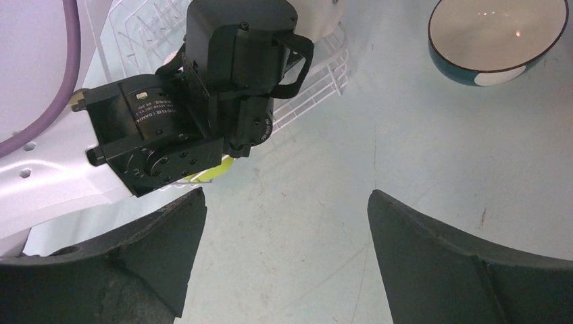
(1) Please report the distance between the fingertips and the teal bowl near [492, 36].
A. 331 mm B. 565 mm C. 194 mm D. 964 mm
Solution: A
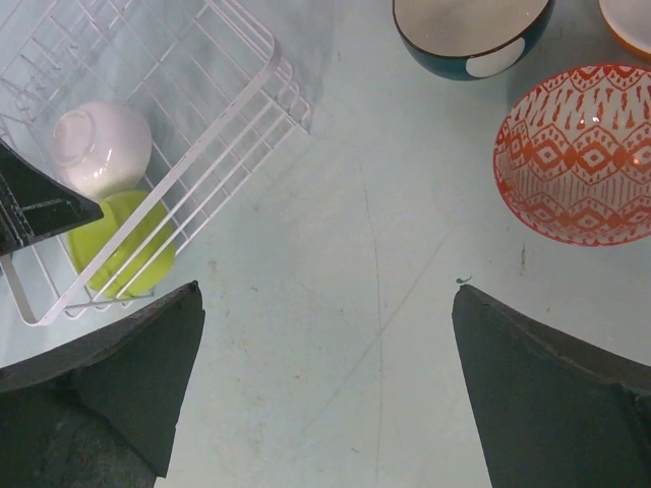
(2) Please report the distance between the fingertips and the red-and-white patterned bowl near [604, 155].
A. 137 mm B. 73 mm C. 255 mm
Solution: C
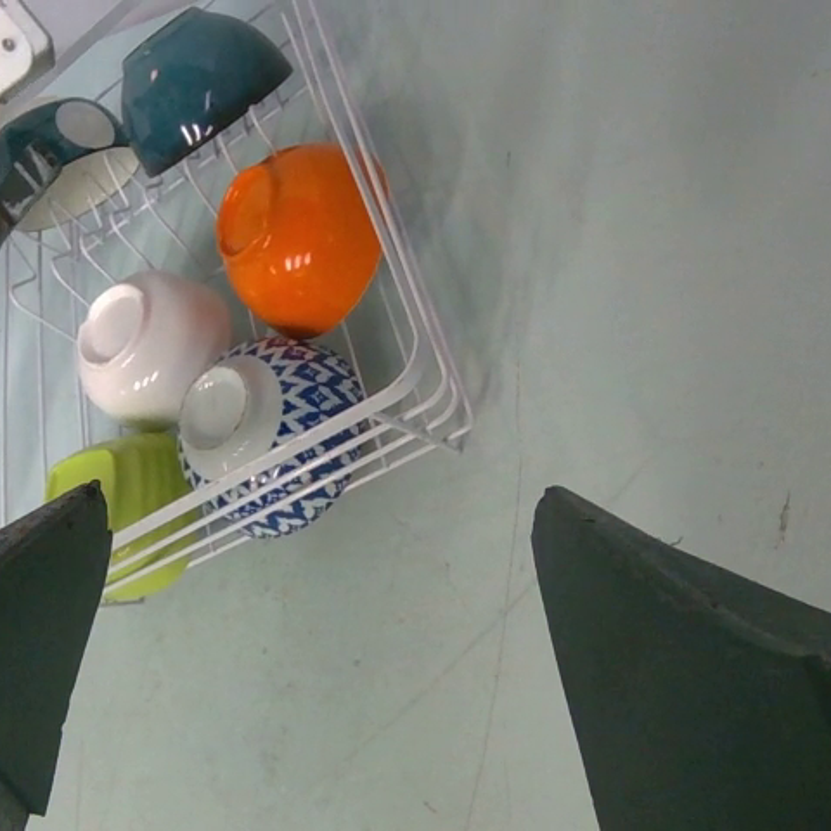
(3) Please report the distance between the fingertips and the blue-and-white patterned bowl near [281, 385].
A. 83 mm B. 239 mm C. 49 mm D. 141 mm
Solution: B
